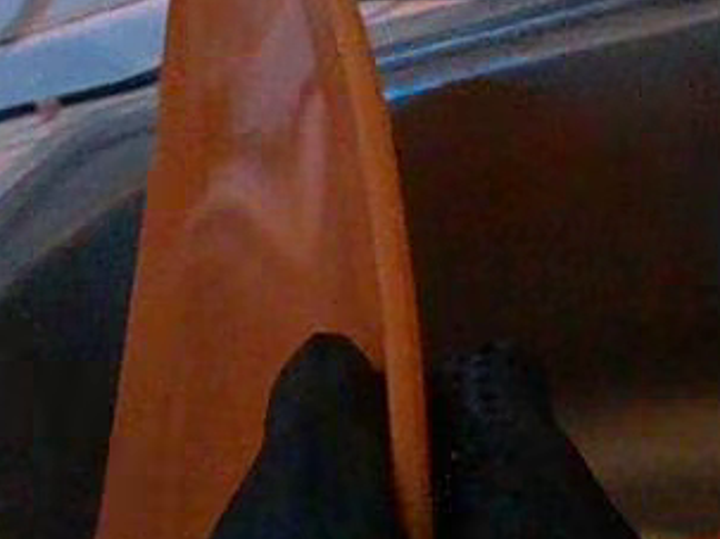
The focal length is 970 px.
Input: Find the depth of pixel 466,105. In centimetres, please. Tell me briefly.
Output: The camera is separated from pixel 466,105 by 36.3 cm.
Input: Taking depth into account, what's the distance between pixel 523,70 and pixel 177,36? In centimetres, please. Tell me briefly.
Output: In the real scene, pixel 523,70 and pixel 177,36 are separated by 17.2 cm, point to point.
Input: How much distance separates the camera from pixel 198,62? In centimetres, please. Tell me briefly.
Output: Pixel 198,62 appears at a camera distance of 21.2 cm.
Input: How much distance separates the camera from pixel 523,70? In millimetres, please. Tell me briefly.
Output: The estimated depth of pixel 523,70 from the camera is 356 mm.
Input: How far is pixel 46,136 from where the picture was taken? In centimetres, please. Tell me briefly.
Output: Pixel 46,136 has a depth from the camera of 44.0 cm.
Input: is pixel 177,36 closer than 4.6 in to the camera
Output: no
